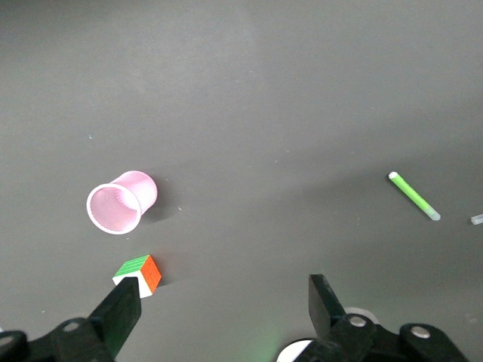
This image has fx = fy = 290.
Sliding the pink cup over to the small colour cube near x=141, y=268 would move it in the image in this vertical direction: down.
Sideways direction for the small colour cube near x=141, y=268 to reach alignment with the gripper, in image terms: right.
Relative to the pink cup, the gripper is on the right.
